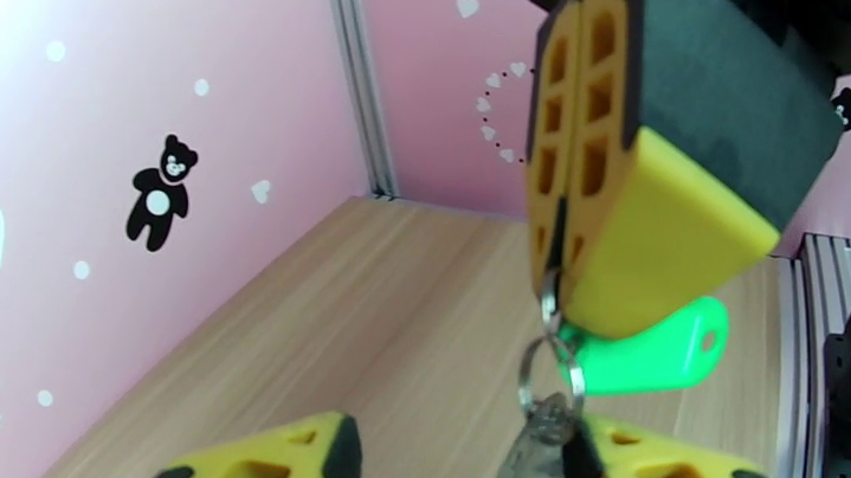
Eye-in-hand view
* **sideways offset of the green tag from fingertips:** 44 mm to the right
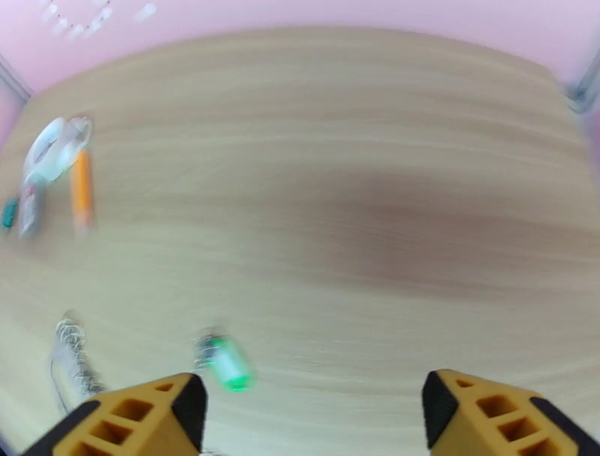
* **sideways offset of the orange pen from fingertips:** 268 mm to the left
